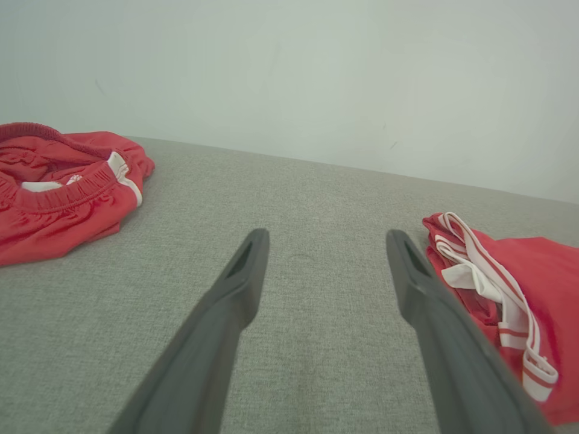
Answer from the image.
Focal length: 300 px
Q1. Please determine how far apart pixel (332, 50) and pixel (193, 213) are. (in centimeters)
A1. ~41.8 centimeters

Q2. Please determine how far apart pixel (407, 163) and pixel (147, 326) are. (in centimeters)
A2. ~59.9 centimeters

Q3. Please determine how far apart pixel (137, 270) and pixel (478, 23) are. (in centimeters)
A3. ~65.5 centimeters

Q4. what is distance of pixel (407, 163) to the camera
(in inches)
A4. Roughly 24.9 inches.

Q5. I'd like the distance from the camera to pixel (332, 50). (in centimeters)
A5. Roughly 52.8 centimeters from the viewpoint.

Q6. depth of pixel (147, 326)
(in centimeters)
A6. Pixel (147, 326) sits about 18.9 centimeters away.

